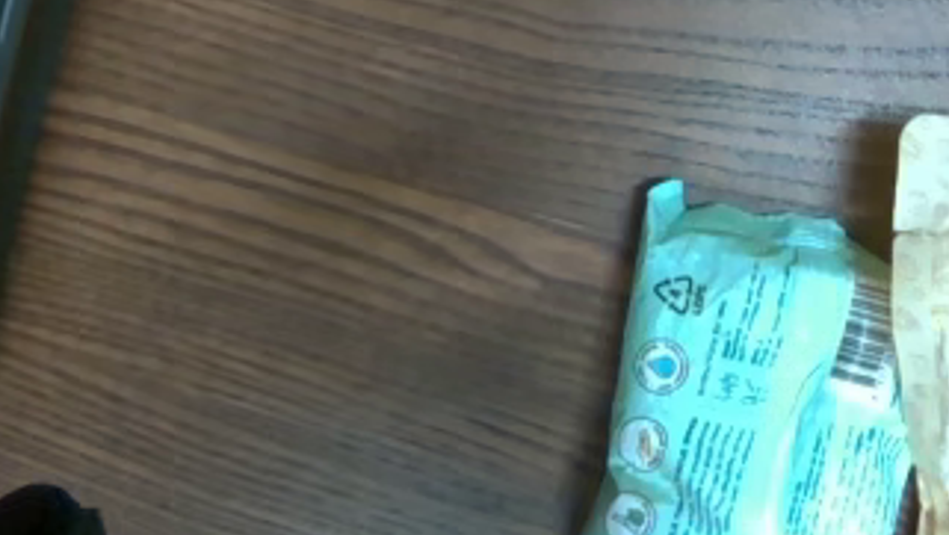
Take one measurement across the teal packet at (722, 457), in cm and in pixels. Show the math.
Actual span: about 7.0 cm
Edges: (613, 436), (900, 493)
Span in pixels = sqrt((900 - 613)^2 + (493 - 436)^2) = 293 px
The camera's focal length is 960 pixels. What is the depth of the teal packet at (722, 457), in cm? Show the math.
Distance from the camera = focal length * actual span / span in pixels = 960 * 7.0 / 293 = 22.9 cm
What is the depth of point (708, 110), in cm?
24.5
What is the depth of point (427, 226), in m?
0.25
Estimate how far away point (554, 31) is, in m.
0.25
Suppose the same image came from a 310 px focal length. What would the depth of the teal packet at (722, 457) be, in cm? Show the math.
Distance from the camera = focal length * actual span / span in pixels = 310 * 7.0 / 293 = 7.4 cm
